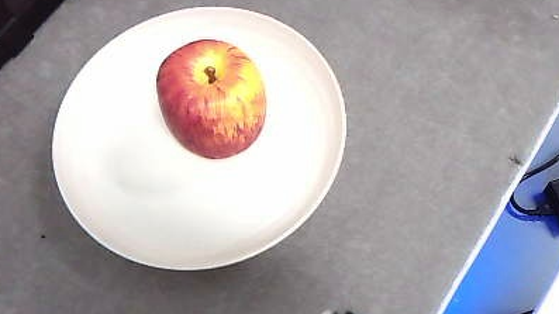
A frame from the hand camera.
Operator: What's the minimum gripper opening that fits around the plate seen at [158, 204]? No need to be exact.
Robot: 201 millimetres
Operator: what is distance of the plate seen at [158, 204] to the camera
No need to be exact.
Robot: 439 millimetres
